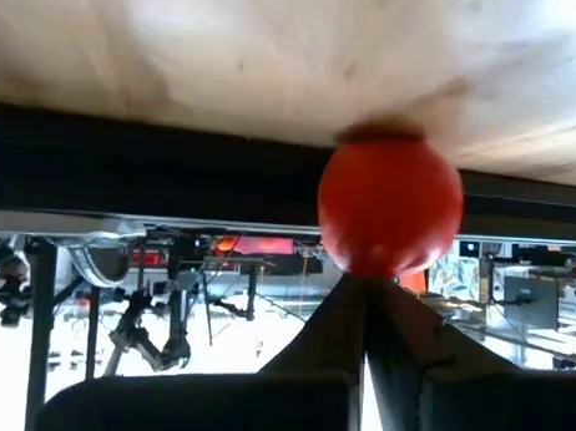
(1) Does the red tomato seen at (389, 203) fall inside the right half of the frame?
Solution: yes
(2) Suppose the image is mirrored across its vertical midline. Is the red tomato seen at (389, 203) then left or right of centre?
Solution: left
